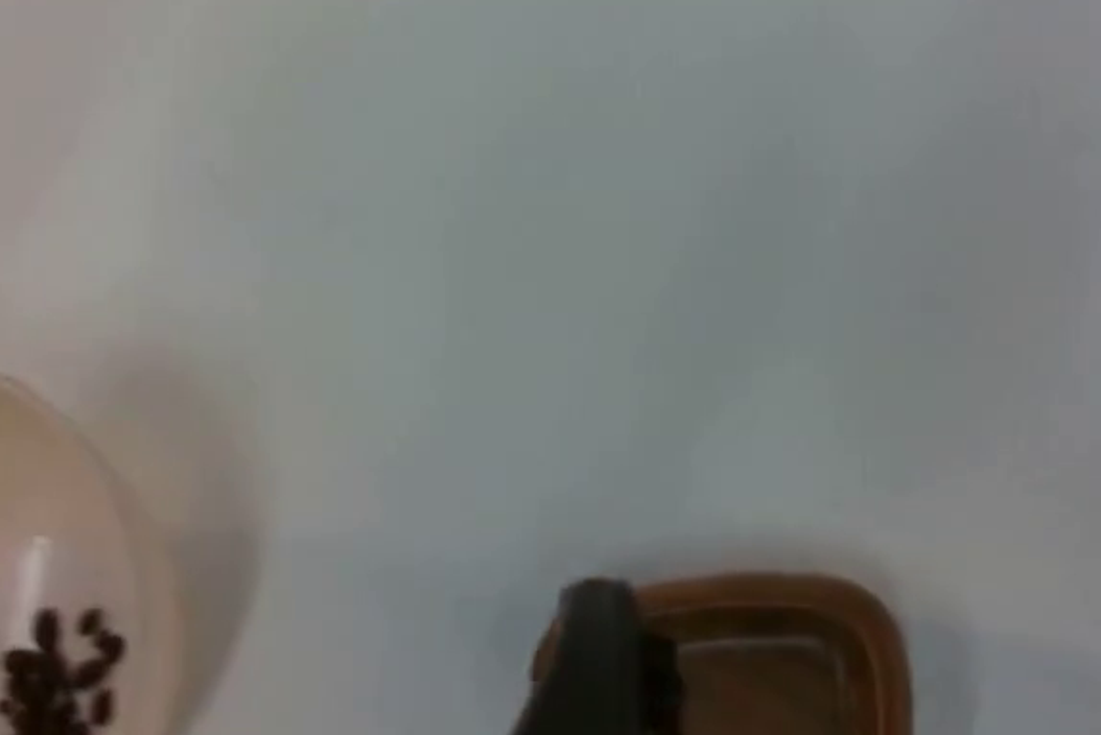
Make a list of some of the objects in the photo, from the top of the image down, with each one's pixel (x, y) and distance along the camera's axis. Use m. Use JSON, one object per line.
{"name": "dark brown bean", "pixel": [91, 624], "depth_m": 0.352}
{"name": "dark brown bean", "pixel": [46, 630], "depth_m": 0.355}
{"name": "dark brown bean", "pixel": [112, 647], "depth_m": 0.349}
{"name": "dark brown bean", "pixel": [16, 661], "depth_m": 0.355}
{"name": "dark brown bean", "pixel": [54, 670], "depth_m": 0.351}
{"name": "dark brown bean", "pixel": [89, 674], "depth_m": 0.348}
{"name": "dark brown bean", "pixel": [25, 691], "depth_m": 0.352}
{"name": "dark brown bean", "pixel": [102, 709], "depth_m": 0.345}

